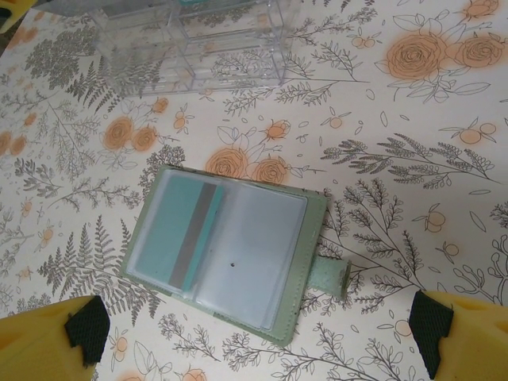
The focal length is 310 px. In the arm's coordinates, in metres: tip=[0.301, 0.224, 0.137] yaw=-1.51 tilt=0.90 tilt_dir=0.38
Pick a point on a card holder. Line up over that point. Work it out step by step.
Card holder: pixel (225, 245)
Going straight down, the gripper lands at: (331, 313)
Error right in the picture ≈ -0.072 m
Error up in the picture ≈ 0.049 m
Picture right, in the arm's axes = (cos(yaw), sin(yaw)) = (cos(-1.51), sin(-1.51)) = (0.061, -0.998)
Picture up, in the arm's axes = (-sin(yaw), cos(yaw)) = (0.998, 0.061)
Move = error right × picture right + error up × picture up = -0.072 × (0.061, -0.998) + 0.049 × (0.998, 0.061) = (0.045, 0.075) m
Goal = tip + move = (0.301, 0.224) + (0.045, 0.075) = (0.346, 0.299) m
Length of the move = √(0.045² + 0.075²) = 0.087 m
Already lined up (within 0.02 m)? 0.087 ≥ 0.02, so no
